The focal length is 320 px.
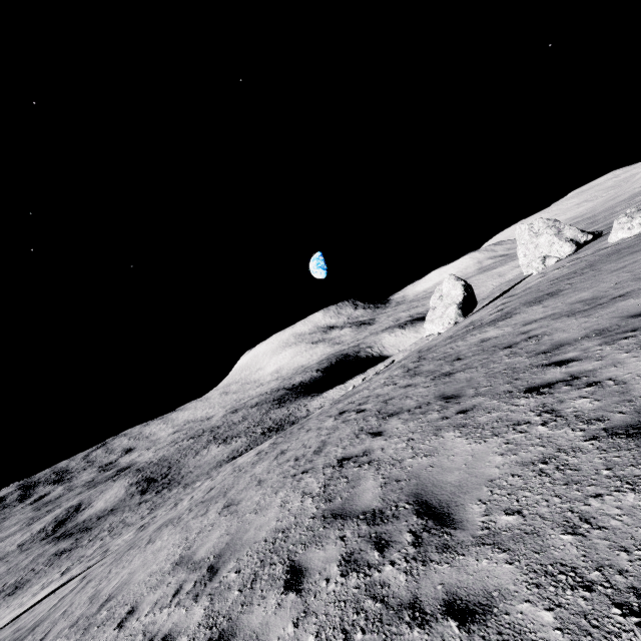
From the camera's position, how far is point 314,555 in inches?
169

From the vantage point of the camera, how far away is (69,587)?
1445 cm

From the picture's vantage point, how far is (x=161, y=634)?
448 centimetres

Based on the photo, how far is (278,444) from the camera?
53.3 feet

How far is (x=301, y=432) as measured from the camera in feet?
49.8

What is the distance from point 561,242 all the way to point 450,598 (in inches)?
1587

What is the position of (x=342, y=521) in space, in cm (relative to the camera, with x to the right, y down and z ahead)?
(32, 299, 477)

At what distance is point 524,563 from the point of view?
266 cm

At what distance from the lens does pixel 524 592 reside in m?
2.44

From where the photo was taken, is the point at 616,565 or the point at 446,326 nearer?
the point at 616,565

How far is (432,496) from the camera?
4.21 m

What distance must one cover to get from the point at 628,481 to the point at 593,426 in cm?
109

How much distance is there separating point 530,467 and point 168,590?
6405 millimetres

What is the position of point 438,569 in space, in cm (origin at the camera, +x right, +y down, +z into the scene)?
(112, 237, 305)

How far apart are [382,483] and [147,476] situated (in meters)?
93.4

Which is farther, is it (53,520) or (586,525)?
(53,520)

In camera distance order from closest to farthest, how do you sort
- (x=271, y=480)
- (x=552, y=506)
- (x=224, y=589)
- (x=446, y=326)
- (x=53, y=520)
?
(x=552, y=506) < (x=224, y=589) < (x=271, y=480) < (x=446, y=326) < (x=53, y=520)

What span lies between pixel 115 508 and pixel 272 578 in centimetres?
7908

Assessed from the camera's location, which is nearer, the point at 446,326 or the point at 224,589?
the point at 224,589

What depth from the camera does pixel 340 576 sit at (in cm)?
366

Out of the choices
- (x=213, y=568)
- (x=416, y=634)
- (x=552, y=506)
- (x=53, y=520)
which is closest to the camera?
(x=416, y=634)

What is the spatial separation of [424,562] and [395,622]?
2.09ft

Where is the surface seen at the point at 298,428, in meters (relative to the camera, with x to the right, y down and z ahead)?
(-1.25, 6.26, 18.62)
